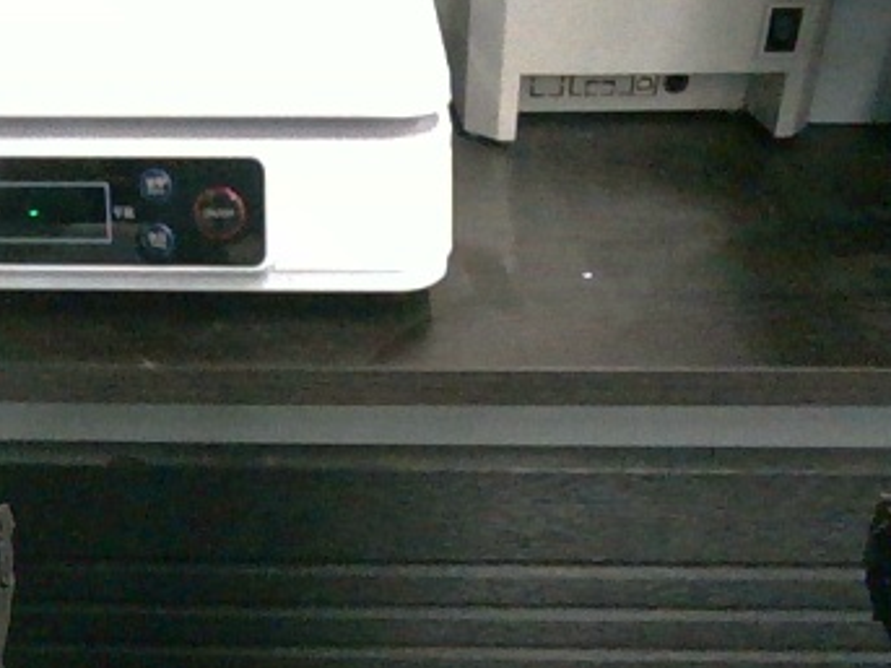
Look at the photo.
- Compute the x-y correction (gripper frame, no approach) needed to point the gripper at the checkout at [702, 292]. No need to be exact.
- Right: 0.13 m; down: 0.12 m
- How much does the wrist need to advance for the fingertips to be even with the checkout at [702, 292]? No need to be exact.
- 0.27 m
